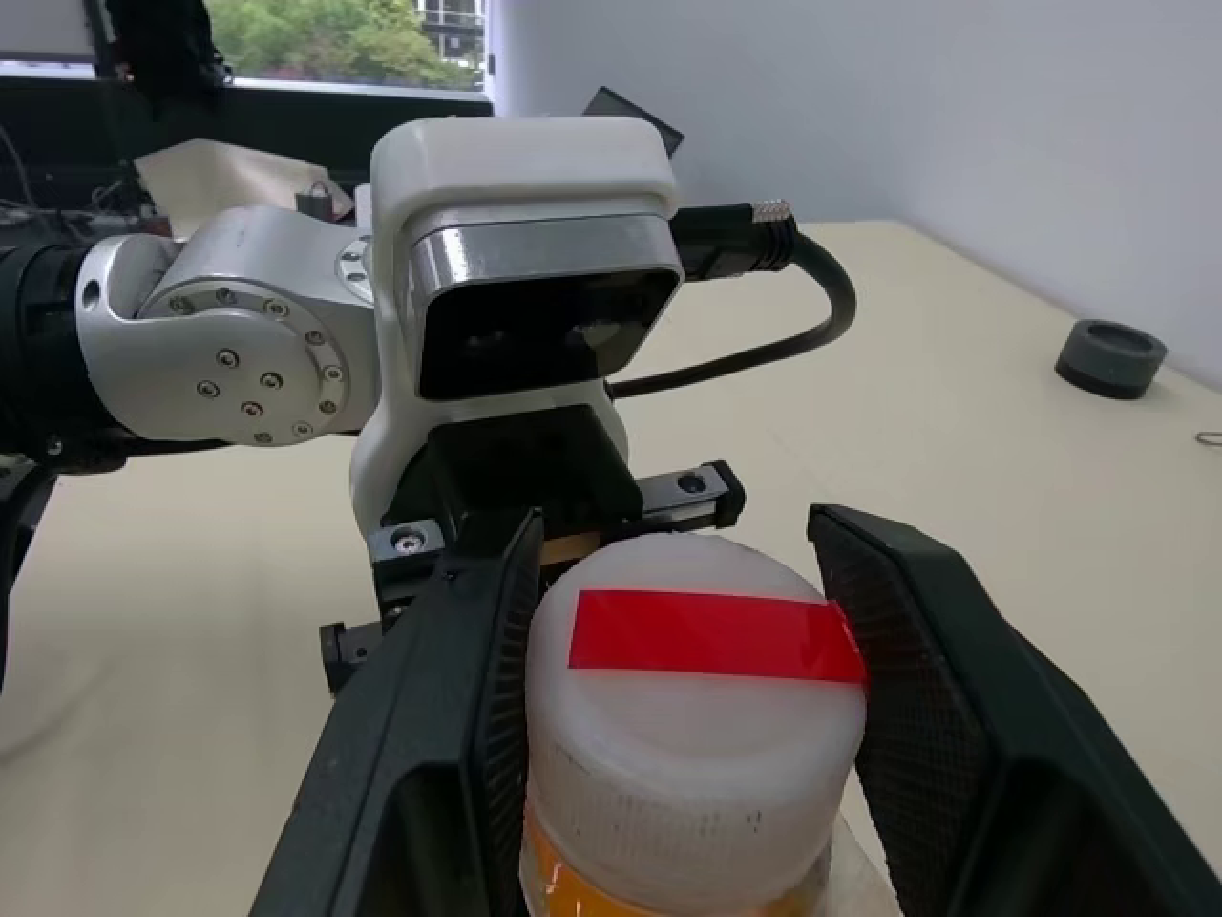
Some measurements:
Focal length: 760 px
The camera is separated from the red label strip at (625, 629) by 8.0 cm.
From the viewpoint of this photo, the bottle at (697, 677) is 7.7 cm away.
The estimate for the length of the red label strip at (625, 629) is 3.0 cm.
